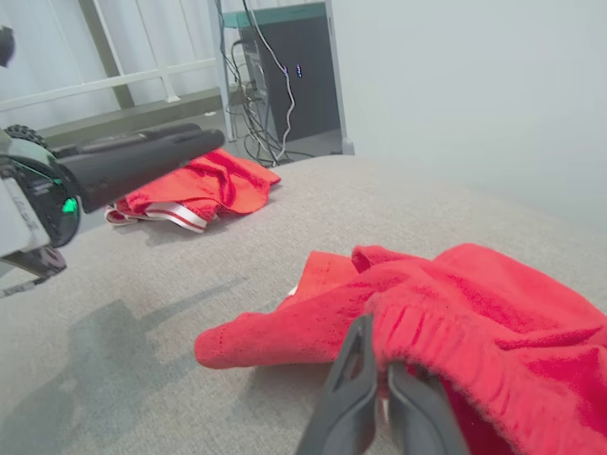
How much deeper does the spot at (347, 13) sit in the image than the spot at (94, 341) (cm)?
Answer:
63.6 cm
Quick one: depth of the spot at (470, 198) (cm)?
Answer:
44.5 cm
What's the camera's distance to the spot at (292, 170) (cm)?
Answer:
59.4 cm
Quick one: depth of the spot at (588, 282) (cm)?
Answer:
27.3 cm
